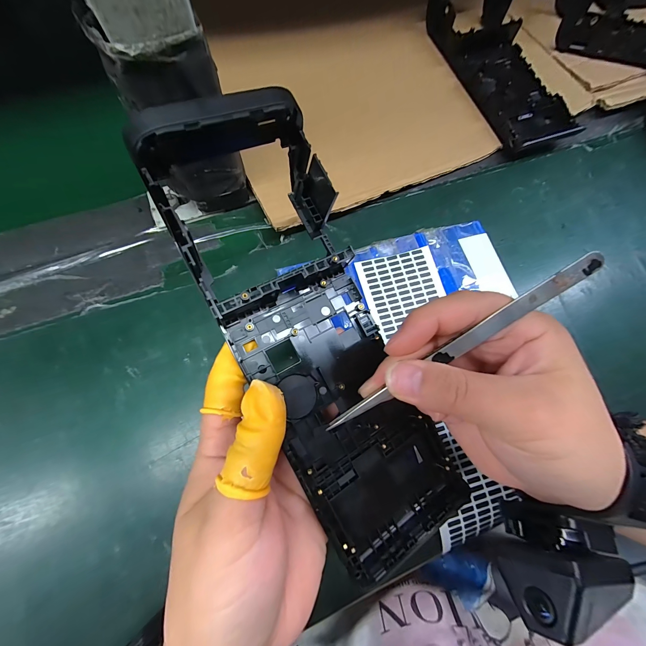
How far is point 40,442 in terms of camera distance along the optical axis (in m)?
0.189

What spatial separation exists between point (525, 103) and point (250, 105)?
0.324 m

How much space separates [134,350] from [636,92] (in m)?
0.557

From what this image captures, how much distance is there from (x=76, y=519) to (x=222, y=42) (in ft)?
1.810

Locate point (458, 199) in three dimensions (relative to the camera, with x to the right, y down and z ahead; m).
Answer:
(0.130, -0.118, 0.267)

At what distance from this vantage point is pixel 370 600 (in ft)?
0.640

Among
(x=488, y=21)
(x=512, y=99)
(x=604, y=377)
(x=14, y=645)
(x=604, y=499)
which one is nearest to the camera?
(x=604, y=499)

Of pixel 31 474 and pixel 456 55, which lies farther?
pixel 456 55

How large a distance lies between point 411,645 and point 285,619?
0.346ft

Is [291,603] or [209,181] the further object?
[209,181]

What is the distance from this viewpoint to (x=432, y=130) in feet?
0.942

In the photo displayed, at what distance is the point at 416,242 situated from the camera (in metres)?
0.238

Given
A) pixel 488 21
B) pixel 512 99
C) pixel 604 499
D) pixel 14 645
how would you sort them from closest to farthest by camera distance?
pixel 604 499, pixel 14 645, pixel 512 99, pixel 488 21

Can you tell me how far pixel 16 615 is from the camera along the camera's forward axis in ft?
0.540

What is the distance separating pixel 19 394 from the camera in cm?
19.9

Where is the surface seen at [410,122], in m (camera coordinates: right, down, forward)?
(0.092, -0.210, 0.291)

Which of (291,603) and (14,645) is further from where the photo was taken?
(14,645)

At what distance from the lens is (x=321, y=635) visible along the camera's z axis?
0.796ft

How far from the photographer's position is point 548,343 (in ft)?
0.370

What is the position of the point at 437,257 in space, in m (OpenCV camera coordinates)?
(0.098, -0.056, 0.238)

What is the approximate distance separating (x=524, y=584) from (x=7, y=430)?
31.7cm

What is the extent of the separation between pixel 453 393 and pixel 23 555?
0.272 metres

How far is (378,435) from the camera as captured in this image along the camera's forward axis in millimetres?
145
